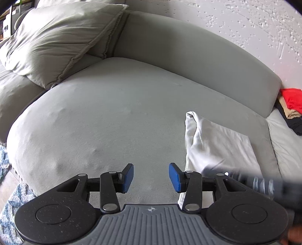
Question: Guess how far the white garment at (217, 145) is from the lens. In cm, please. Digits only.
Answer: 28.9

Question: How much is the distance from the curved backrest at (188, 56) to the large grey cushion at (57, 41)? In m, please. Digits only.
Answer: 0.520

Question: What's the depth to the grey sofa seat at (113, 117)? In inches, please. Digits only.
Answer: 11.2

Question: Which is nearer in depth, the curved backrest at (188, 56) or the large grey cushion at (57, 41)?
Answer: large grey cushion

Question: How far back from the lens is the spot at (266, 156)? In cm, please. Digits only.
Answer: 33.2

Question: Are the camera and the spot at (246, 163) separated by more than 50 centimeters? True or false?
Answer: false

